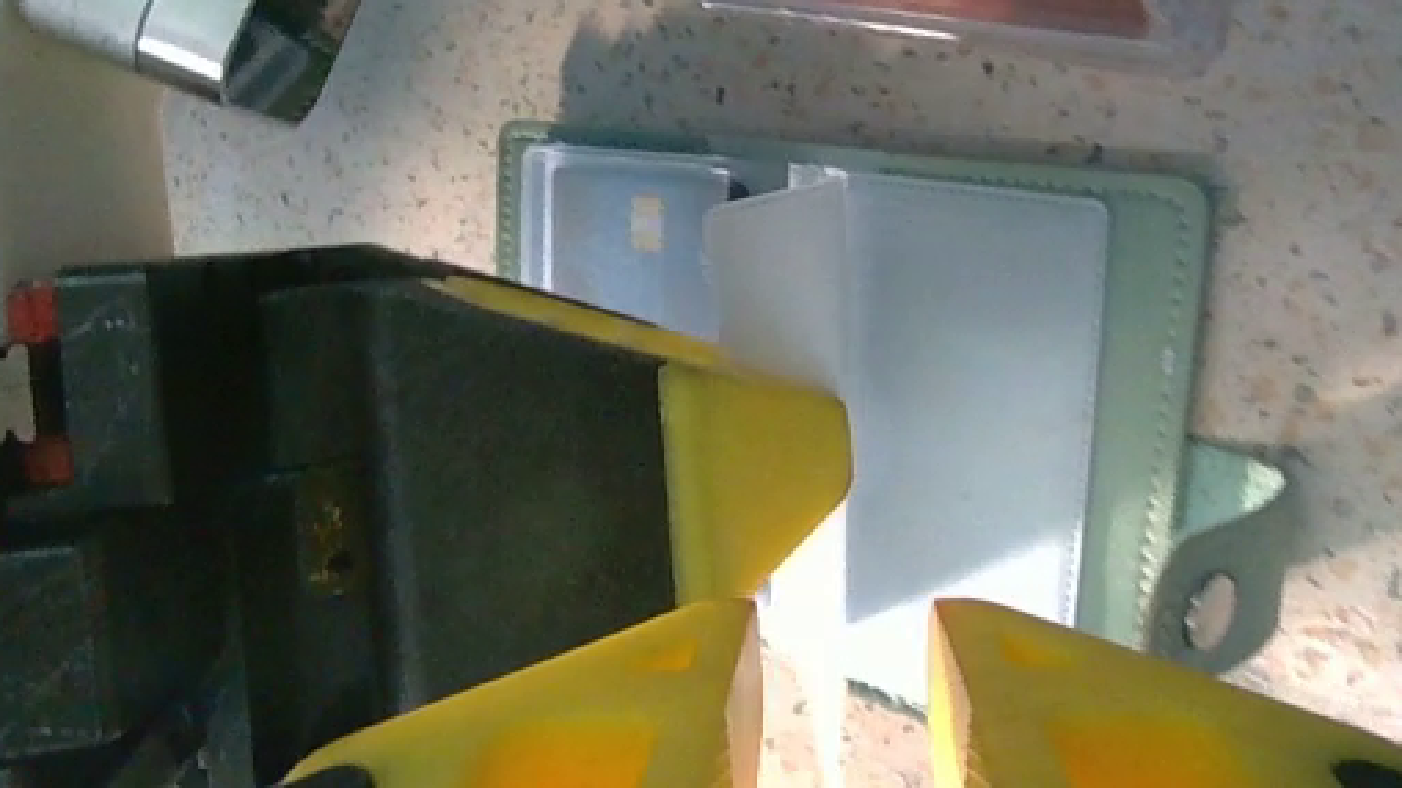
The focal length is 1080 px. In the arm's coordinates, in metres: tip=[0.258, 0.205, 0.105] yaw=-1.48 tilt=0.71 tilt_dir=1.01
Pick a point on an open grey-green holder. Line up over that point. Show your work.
Open grey-green holder: pixel (1155, 381)
Spot straight below the gripper: (1167, 449)
Error right in the picture ≈ -0.001 m
Error up in the picture ≈ 0.010 m
Picture right, in the arm's axes = (cos(yaw), sin(yaw)) = (cos(-1.48), sin(-1.48)) = (0.091, -0.996)
Picture up, in the arm's axes = (-sin(yaw), cos(yaw)) = (0.996, 0.091)
Move = error right * picture right + error up * picture up = -0.001 * (0.091, -0.996) + 0.010 * (0.996, 0.091) = (0.010, 0.002) m
New position = tip + move = (0.258, 0.205) + (0.010, 0.002) = (0.268, 0.207) m
Distance to move = sqrt(0.010^2 + 0.002^2) = 0.010 m
Lined up before moving (within 0.02 m)? 0.010 < 0.02, so yes
